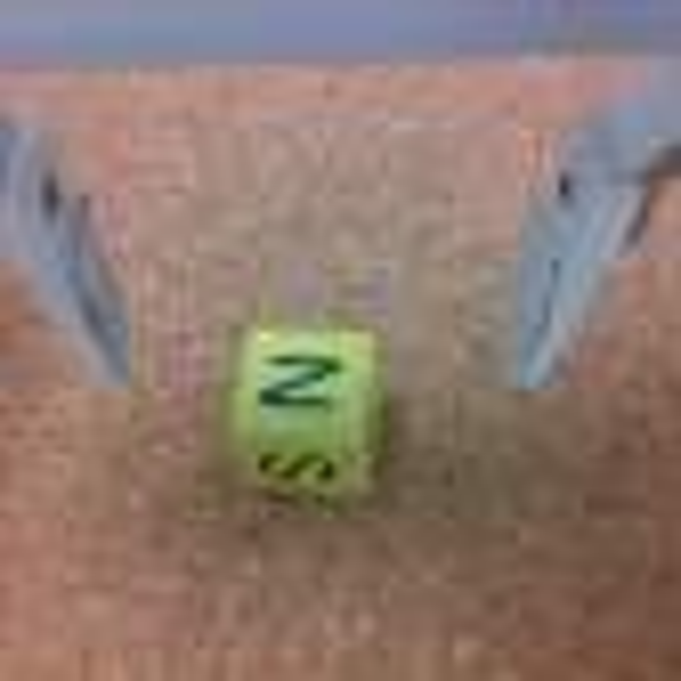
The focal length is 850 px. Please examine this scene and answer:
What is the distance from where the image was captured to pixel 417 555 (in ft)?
0.76

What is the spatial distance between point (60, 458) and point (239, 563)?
0.07 meters

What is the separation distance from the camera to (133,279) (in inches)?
11.76

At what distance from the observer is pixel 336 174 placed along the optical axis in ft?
1.05

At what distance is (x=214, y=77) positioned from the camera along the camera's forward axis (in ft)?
1.19

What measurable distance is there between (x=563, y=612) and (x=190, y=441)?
116mm

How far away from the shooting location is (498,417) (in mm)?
254

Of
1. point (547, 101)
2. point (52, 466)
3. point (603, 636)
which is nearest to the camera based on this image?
point (603, 636)

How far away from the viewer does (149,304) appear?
11.48 inches

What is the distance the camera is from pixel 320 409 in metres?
0.22

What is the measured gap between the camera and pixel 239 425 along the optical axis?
0.724 feet

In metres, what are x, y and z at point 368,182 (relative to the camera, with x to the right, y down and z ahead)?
(0.007, -0.059, 0.317)

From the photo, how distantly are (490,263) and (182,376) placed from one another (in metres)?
0.11

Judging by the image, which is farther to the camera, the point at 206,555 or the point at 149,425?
the point at 149,425

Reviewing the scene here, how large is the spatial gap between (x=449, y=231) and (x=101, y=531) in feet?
0.50

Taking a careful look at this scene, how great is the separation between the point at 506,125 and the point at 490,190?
3.6 centimetres

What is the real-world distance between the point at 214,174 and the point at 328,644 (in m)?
0.18

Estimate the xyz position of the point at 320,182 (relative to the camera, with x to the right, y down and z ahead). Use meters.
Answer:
(-0.011, -0.060, 0.319)

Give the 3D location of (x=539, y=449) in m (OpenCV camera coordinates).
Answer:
(0.055, 0.031, 0.247)

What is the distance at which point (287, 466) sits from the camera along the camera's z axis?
23.1 centimetres

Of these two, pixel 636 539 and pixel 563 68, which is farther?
pixel 563 68

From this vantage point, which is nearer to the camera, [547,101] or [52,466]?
[52,466]

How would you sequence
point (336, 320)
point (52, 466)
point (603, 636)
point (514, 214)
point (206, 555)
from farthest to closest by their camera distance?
point (514, 214) → point (336, 320) → point (52, 466) → point (206, 555) → point (603, 636)
